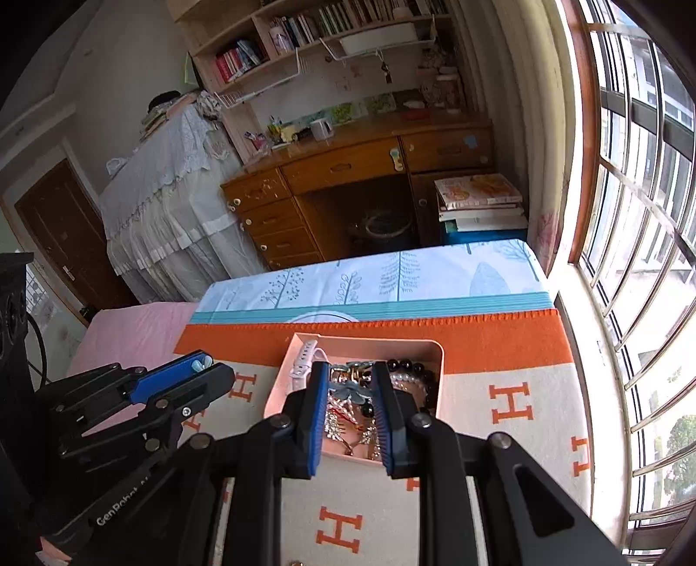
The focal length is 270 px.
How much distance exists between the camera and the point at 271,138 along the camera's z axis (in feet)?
4.15

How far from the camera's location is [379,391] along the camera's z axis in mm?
101

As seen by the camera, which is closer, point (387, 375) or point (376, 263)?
point (387, 375)

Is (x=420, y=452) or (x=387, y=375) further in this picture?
(x=387, y=375)

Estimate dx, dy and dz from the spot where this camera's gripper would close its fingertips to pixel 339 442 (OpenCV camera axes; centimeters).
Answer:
(-1.2, 11.6, 12.7)

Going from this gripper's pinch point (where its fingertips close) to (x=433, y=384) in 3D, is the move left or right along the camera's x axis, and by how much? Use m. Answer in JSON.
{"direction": "right", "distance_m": 0.085}

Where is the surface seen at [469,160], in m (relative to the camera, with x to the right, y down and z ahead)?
(0.436, -0.505, 0.801)

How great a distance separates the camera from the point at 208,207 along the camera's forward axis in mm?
1152

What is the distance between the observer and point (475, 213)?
0.67m

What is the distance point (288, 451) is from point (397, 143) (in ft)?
3.22

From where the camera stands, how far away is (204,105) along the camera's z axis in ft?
2.99

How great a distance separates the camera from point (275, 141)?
125.3cm

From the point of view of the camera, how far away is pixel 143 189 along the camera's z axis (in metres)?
1.18

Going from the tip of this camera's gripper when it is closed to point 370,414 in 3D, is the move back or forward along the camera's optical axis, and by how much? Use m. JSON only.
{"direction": "forward", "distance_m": 0.125}

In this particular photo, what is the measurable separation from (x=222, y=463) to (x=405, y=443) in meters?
0.06

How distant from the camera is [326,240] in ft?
4.38

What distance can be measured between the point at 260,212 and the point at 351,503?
1.22m

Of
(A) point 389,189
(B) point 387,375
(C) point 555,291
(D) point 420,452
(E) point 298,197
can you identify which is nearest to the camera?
(D) point 420,452

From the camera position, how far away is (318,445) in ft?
0.26

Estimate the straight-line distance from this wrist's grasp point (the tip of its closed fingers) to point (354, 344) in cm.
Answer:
17.1

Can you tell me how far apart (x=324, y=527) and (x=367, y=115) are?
157.8 centimetres

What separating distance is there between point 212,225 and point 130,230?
0.84 metres

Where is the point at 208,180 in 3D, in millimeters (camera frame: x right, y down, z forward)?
(-717, -608, 1122)

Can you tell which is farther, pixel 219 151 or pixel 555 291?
pixel 219 151

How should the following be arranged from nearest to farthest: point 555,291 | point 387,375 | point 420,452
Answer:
point 420,452 → point 387,375 → point 555,291

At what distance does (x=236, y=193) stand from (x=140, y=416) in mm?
1234

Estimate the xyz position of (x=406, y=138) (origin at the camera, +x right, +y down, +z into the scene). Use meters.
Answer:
(0.202, -0.568, 0.797)
